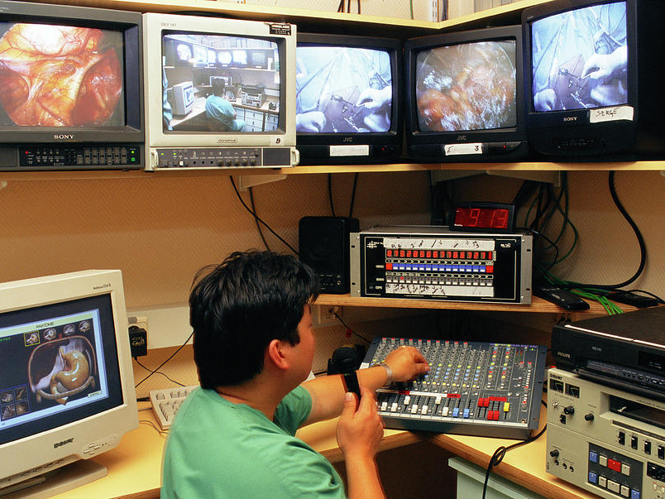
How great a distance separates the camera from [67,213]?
77.4 inches

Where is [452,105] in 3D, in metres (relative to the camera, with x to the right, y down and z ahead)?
(0.34, -0.41, 1.96)

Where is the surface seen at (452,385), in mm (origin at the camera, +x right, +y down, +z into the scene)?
(310, 352, 1768)

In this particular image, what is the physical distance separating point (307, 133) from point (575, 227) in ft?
3.04

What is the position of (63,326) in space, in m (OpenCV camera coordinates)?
(-0.60, 0.17, 1.55)

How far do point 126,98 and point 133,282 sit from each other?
0.64m

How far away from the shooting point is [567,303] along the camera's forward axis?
73.9 inches

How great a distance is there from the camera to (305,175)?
2346mm

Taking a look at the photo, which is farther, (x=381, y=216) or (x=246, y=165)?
(x=381, y=216)

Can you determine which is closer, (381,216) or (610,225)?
(610,225)

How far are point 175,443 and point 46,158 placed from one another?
0.75m

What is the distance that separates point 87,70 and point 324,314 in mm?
1149

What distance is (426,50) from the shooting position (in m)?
1.98

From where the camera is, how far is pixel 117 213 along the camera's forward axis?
2031 mm

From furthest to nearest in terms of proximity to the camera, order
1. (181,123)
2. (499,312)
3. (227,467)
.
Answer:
(499,312) > (181,123) > (227,467)

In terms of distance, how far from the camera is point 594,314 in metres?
1.91

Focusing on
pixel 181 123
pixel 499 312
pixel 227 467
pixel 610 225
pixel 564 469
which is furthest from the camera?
pixel 499 312

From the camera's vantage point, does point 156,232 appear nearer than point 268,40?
No

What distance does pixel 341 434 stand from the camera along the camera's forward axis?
1374 millimetres

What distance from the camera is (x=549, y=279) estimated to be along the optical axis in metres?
2.13

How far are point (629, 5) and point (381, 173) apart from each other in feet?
3.65

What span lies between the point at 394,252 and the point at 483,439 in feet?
1.97

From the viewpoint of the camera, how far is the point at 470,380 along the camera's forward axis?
5.82 ft
